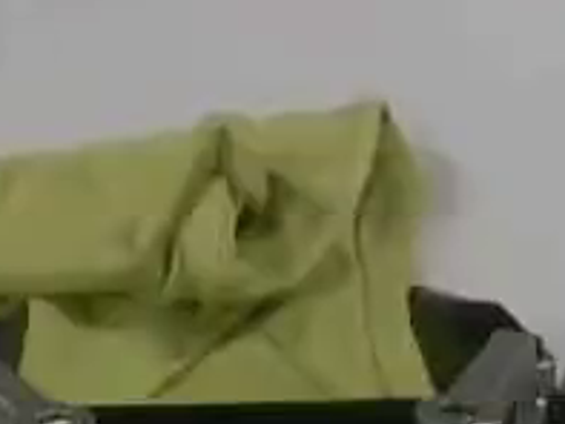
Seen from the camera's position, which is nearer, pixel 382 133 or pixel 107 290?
pixel 107 290

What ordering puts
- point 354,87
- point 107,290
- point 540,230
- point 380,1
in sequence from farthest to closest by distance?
1. point 380,1
2. point 354,87
3. point 540,230
4. point 107,290

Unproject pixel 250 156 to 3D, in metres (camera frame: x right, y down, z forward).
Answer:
(-0.012, -0.020, 0.340)

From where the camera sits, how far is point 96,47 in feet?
1.46

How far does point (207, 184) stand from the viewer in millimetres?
333

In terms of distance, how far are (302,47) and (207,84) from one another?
5.5cm

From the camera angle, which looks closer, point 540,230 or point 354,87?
point 540,230

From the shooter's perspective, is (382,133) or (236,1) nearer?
(382,133)

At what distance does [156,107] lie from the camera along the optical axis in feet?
1.30

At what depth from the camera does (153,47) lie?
443 mm

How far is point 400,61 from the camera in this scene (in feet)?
1.41

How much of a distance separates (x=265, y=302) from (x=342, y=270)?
0.092 feet

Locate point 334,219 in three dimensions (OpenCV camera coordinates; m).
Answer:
(0.016, 0.002, 0.321)

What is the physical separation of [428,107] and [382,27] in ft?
0.26

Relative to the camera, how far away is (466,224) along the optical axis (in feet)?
1.10

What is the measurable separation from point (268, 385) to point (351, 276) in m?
0.05

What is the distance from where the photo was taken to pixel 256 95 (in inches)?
15.87

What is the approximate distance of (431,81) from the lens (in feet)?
1.36

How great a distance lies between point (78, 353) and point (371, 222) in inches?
4.28

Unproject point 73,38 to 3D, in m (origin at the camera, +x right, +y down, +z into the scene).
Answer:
(-0.102, -0.084, 0.449)

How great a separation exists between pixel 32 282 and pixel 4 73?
162 millimetres

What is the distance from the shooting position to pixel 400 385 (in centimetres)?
27.4

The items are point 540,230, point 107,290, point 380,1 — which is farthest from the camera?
point 380,1
